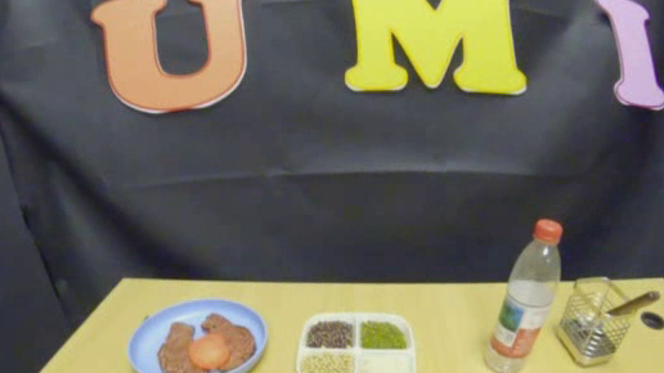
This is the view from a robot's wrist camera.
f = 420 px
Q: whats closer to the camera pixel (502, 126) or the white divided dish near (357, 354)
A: The white divided dish near (357, 354)
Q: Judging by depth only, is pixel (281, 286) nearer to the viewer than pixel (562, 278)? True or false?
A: True
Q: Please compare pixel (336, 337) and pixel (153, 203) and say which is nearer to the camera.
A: Pixel (336, 337)
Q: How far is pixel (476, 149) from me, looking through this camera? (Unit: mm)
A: 795 mm
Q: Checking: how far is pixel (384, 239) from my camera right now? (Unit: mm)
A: 831 mm
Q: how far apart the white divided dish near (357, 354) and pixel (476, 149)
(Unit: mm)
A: 514 mm
